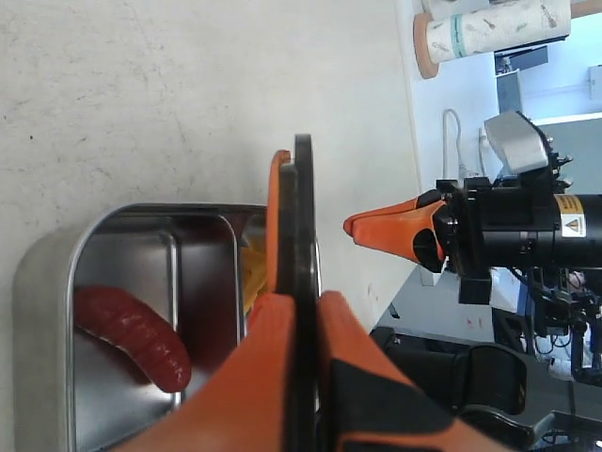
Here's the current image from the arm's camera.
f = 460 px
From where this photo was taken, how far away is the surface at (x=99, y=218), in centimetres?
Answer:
20
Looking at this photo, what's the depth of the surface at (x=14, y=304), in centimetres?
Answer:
23
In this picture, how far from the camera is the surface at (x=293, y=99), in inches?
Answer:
19
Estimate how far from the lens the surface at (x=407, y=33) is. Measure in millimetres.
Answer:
888
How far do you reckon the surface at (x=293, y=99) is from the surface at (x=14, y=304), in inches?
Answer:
13
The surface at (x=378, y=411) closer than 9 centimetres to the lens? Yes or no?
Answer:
yes
